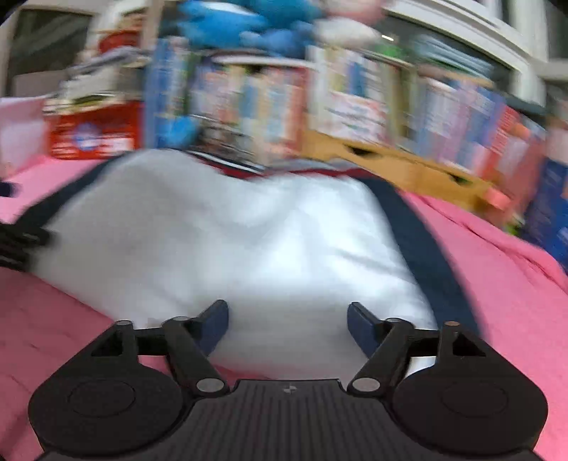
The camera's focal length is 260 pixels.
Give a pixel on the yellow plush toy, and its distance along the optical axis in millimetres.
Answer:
No yellow plush toy in this image
